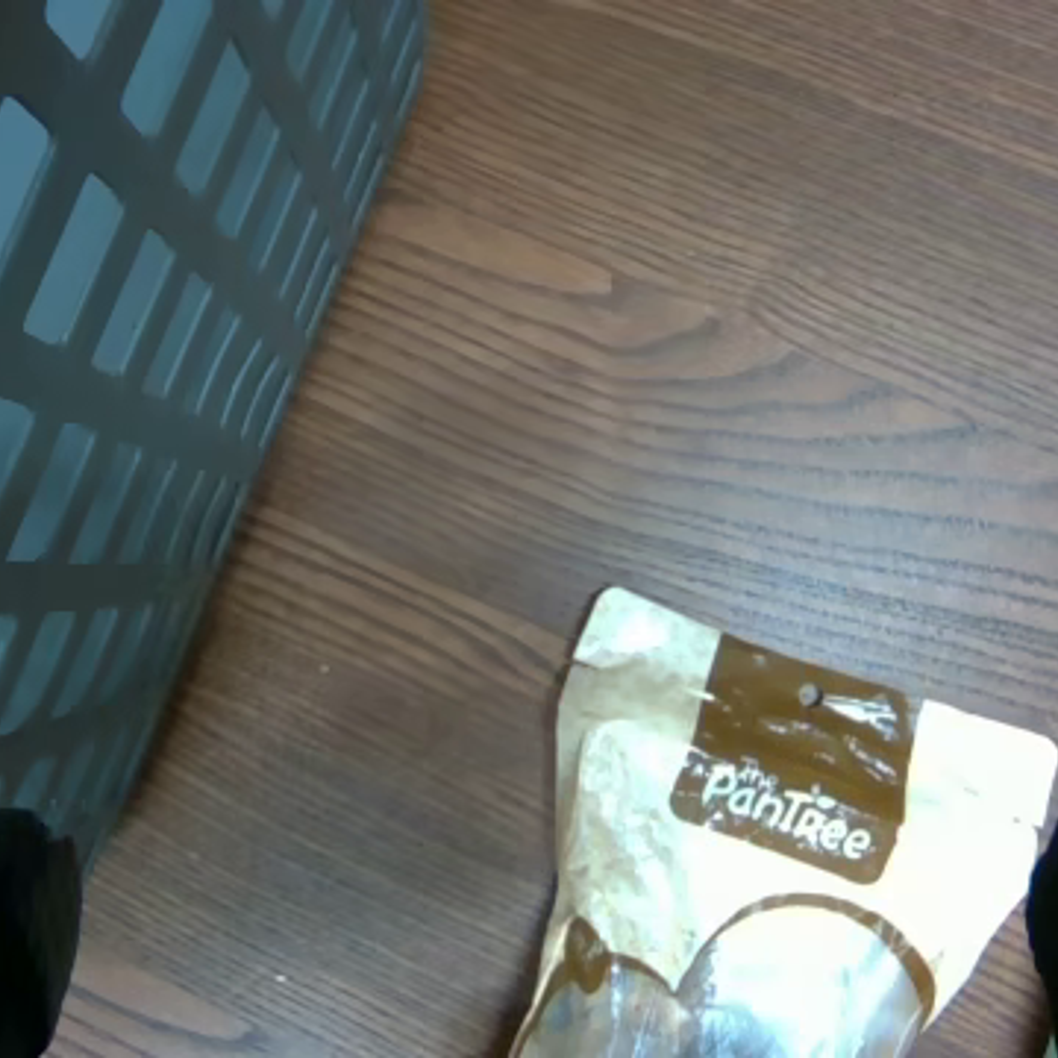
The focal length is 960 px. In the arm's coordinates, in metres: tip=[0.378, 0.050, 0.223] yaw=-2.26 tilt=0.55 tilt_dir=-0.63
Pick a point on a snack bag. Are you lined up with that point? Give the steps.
Snack bag: at (800, 818)
Where the gripper would land: (541, 697)
Offset right in the picture ≈ 0.082 m
Offset up in the picture ≈ -0.035 m
Picture right, in the arm's axes = (cos(yaw), sin(yaw)) = (cos(-2.26), sin(-2.26)) = (-0.636, -0.772)
Picture up, in the arm's axes = (-sin(yaw), cos(yaw)) = (0.772, -0.636)
Move = offset right * picture right + offset up * picture up = 0.082 * (-0.636, -0.772) + (-0.035) * (0.772, -0.636) = (-0.079, -0.041) m
Goal = tip + move = (0.378, 0.050) + (-0.079, -0.041) = (0.299, 0.009) m
Distance to move = sqrt((-0.079)^2 + (-0.041)^2) = 0.089 m
Lined up (within 0.02 m)? 0.089 >= 0.02, so no
